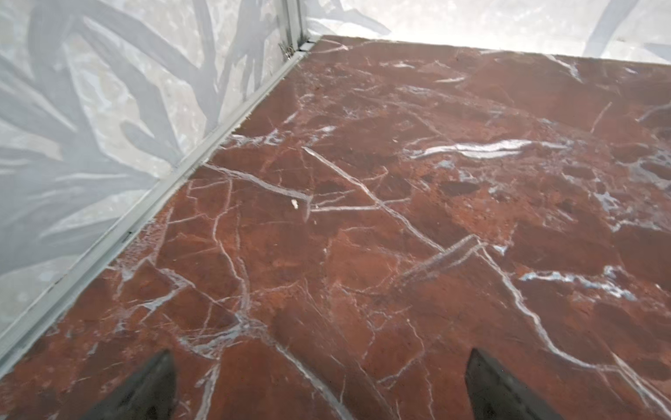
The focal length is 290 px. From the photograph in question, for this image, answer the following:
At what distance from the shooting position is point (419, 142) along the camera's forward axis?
25.7 centimetres

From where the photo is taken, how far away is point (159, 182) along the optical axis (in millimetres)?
307

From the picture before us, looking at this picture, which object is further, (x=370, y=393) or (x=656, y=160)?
(x=656, y=160)

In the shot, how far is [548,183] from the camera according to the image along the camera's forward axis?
221mm

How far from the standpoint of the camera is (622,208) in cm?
20.5

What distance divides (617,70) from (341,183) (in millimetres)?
319

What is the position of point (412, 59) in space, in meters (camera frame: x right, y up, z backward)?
(0.092, 0.169, -0.355)

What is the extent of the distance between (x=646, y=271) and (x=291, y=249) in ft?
0.673

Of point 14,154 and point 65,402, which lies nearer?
point 65,402

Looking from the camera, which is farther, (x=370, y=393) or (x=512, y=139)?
(x=512, y=139)

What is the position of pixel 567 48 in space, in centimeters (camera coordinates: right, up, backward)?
(27.9, 18.3, -36.5)

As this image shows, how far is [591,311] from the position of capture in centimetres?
16.4

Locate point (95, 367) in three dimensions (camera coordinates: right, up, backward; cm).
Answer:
(-12.8, -7.8, -15.3)

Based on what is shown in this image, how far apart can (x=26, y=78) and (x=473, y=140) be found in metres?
0.342

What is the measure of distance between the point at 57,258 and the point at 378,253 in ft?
0.867

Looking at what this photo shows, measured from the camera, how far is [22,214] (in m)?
0.209

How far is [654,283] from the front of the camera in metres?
0.172

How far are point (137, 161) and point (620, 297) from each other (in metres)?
0.377

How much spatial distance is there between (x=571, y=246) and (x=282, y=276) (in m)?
0.178

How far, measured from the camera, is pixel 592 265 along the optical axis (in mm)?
180

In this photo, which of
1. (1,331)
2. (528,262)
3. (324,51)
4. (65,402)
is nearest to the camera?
(65,402)

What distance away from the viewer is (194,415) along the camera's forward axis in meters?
0.139

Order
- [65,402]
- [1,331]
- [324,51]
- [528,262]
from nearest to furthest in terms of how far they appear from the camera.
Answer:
[65,402]
[528,262]
[1,331]
[324,51]
